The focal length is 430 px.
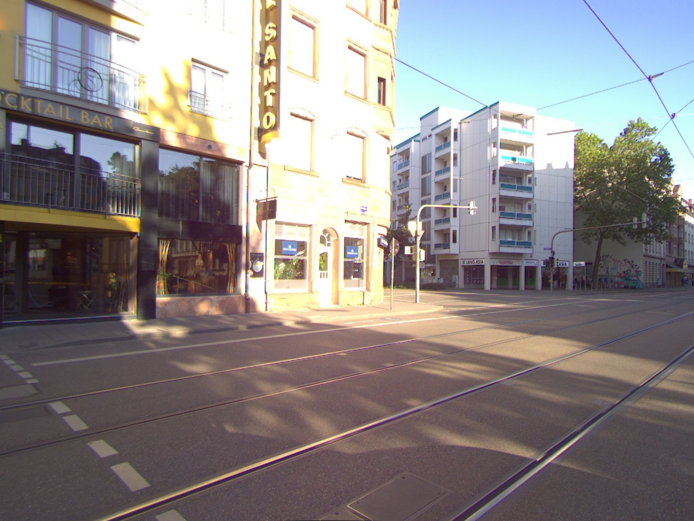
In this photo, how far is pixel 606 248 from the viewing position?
59816mm

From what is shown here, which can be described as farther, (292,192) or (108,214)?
(292,192)

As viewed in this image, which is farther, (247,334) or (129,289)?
(129,289)

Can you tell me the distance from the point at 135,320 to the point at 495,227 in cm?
3851

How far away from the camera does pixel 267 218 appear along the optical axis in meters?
15.1

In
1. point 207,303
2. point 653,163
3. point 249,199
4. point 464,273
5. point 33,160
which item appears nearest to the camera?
point 33,160

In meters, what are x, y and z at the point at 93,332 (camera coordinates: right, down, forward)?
(-5.52, 1.51, 9.08)

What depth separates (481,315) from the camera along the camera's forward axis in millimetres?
14700

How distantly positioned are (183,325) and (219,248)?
5.55 metres

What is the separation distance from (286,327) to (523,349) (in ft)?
18.7

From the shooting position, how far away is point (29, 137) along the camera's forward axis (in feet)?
34.1

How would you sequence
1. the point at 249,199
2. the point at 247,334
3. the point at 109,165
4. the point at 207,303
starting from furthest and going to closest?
the point at 249,199 > the point at 207,303 > the point at 109,165 > the point at 247,334

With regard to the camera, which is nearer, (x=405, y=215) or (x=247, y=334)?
(x=247, y=334)

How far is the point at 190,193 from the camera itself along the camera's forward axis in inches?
529

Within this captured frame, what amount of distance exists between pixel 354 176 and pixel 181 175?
7.81 m

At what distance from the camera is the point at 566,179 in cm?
4921

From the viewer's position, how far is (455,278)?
160 feet

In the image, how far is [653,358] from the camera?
25.3 feet

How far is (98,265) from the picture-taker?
47.8 feet

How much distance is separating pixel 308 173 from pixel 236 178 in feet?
10.1

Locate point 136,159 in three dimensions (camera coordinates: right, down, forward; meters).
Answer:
(-6.03, -2.76, 12.02)

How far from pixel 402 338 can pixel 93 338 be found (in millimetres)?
6586

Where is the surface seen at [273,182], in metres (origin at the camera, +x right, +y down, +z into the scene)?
(-2.66, -2.69, 15.33)
